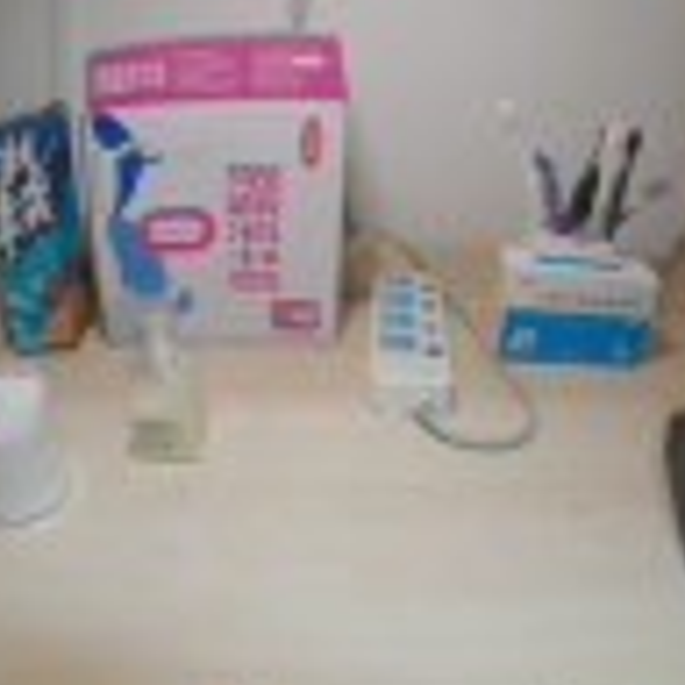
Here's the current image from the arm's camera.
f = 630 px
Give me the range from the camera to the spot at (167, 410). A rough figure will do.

41 cm.

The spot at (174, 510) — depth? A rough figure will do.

39 cm.

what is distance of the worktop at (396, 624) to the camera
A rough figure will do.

32 cm.

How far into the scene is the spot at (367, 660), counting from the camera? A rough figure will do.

30 cm.

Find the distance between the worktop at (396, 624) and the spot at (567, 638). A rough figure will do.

10 cm.

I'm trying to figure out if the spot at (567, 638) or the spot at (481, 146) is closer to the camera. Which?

The spot at (567, 638).

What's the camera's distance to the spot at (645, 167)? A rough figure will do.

67 cm.

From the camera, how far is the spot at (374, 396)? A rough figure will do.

48 cm.

